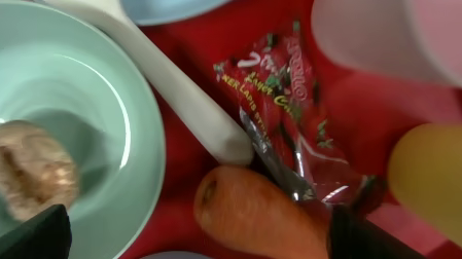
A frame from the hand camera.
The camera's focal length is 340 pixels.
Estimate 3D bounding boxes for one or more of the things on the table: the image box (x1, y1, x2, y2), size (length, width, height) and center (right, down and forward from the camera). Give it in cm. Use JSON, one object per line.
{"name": "red snack wrapper", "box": [214, 22, 365, 203], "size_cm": [9.0, 4.9, 3.9], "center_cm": [3.2, -0.5, 17.9]}

